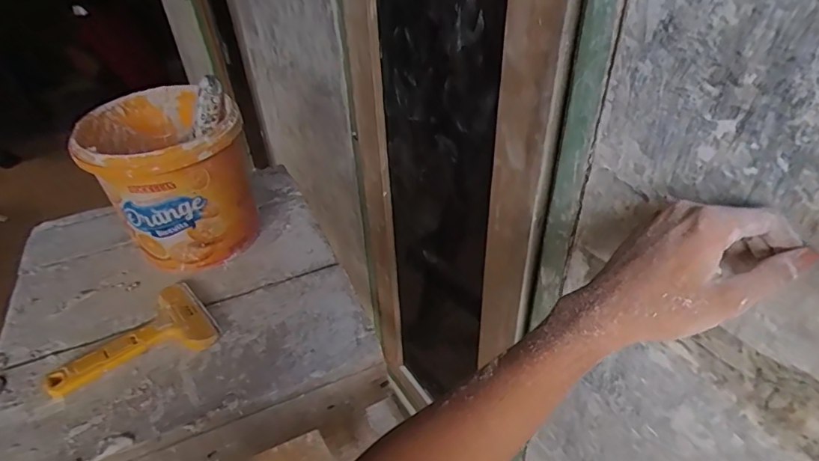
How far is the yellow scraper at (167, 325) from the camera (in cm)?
48.3
